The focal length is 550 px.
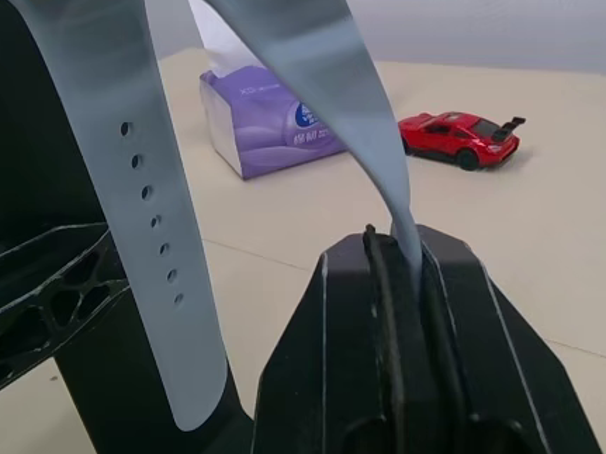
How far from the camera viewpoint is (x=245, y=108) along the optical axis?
0.379 m

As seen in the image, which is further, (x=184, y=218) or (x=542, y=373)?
(x=184, y=218)

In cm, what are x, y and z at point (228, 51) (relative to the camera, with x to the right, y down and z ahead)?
(-5.5, -13.0, 40.3)

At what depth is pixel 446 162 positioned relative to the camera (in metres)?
0.393

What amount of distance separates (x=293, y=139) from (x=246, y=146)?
34 mm

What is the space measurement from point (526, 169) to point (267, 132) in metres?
0.181

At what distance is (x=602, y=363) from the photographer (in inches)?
8.66

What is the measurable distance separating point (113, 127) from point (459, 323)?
0.085 meters

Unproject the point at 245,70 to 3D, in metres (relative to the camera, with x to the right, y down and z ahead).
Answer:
(-0.043, -0.116, 0.405)

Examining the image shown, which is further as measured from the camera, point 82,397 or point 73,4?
point 82,397

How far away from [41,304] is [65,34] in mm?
54

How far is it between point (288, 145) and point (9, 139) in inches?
11.52

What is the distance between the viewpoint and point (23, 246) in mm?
118

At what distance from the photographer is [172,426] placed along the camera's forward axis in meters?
0.169

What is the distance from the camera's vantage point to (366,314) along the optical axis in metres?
0.068

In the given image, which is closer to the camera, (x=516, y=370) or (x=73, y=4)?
(x=516, y=370)

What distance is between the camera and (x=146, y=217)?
5.30 inches

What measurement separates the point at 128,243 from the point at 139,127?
0.028 m

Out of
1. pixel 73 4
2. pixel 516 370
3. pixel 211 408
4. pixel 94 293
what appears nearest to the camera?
pixel 516 370

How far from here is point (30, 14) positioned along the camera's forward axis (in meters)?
0.096

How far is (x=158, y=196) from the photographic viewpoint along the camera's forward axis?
13.6 centimetres

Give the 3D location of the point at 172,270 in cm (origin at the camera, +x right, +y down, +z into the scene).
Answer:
(-3.5, 1.1, 15.1)

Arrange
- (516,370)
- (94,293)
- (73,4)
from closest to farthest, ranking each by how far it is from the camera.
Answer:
(516,370)
(73,4)
(94,293)
